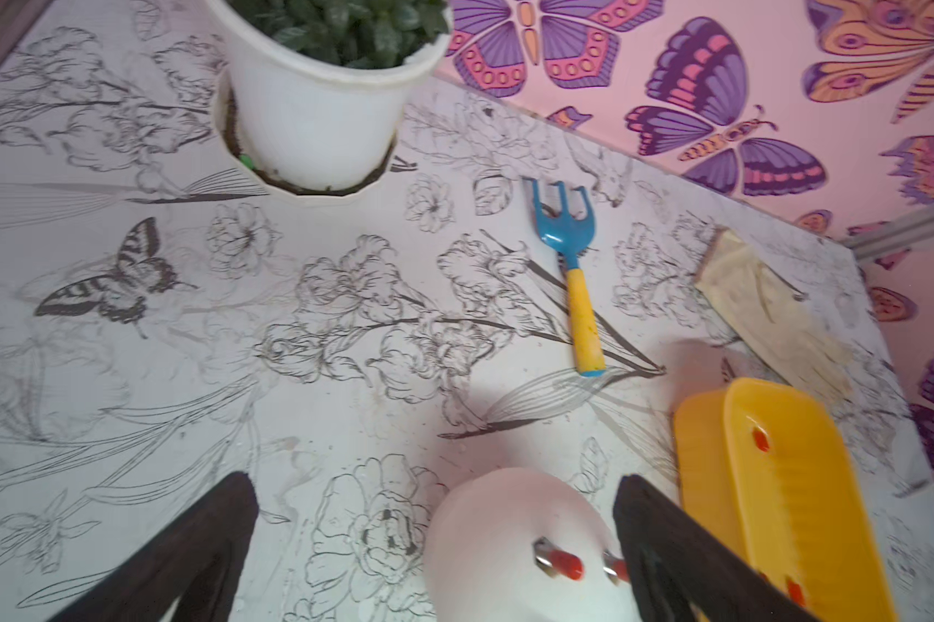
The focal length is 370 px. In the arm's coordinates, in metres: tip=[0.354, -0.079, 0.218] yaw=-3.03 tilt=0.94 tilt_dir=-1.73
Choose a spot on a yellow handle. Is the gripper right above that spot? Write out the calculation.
Yellow handle: pixel (581, 314)
Where the gripper would land: (342, 474)
Offset right in the image: about 0.218 m
Offset up in the image: about 0.134 m
Image right, in the arm's axes = (cos(yaw), sin(yaw)) = (cos(-3.03), sin(-3.03)) = (-0.994, -0.111)
Image up, in the arm's axes = (-sin(yaw), cos(yaw)) = (0.111, -0.994)
Move = offset right * image right + offset up * image up = 0.218 * (-0.994, -0.111) + 0.134 * (0.111, -0.994) = (-0.202, -0.157) m
Target = tip + move = (0.354, -0.079) + (-0.202, -0.157) = (0.152, -0.236) m
Distance to move = sqrt((-0.202)^2 + (-0.157)^2) = 0.256 m
Lined up (within 0.02 m)? 0.256 >= 0.02, so no
